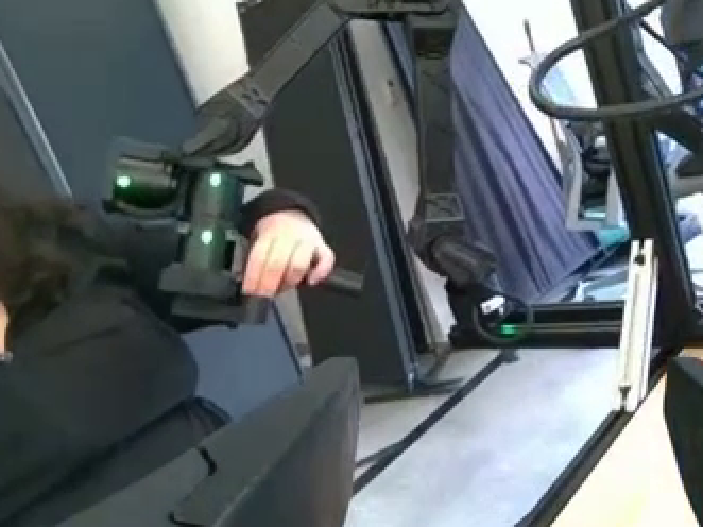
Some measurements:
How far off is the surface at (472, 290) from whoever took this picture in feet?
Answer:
2.5
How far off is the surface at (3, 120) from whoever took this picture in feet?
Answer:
5.6
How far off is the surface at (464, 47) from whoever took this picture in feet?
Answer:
9.7
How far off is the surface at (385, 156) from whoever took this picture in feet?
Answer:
9.2
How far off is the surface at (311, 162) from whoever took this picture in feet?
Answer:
9.3
